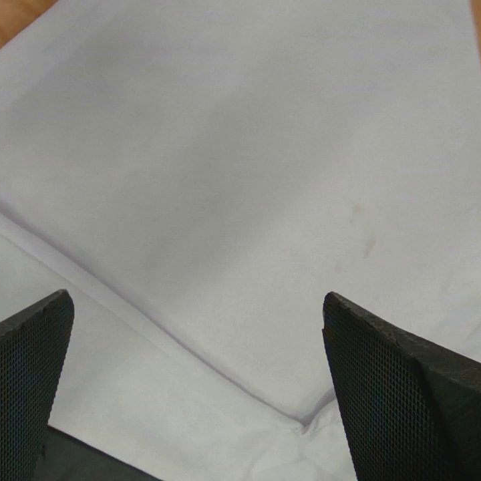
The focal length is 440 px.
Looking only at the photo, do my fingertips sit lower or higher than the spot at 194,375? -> Higher.
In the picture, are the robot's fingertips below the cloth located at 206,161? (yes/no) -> Yes.
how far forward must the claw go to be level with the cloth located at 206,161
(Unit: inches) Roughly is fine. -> 4 inches.
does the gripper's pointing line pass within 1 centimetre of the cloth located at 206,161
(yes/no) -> No.
